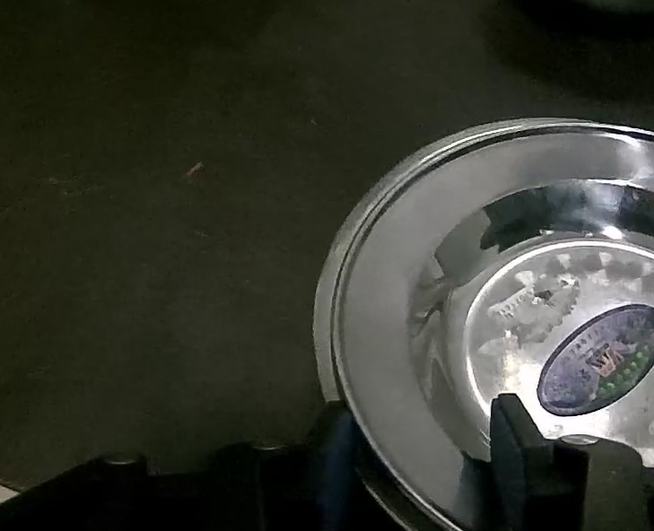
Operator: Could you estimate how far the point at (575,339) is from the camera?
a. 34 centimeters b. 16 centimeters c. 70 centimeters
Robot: b
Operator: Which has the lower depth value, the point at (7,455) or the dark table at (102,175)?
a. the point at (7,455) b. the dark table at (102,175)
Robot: a
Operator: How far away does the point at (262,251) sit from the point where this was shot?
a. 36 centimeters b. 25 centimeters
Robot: b
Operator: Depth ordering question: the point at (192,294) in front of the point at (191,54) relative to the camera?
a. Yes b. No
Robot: a
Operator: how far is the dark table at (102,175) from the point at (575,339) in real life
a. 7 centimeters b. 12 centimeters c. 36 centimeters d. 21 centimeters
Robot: d
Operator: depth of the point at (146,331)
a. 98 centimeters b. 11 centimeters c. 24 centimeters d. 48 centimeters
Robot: c
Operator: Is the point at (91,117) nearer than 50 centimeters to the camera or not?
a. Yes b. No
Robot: a
